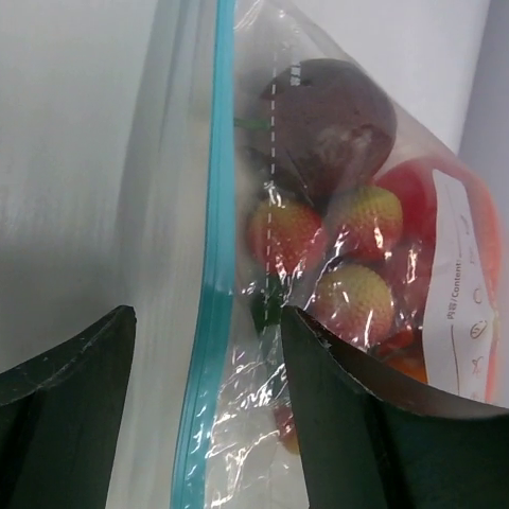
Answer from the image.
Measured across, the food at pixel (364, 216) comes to 0.033 m.
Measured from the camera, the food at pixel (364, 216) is 0.176 m away.
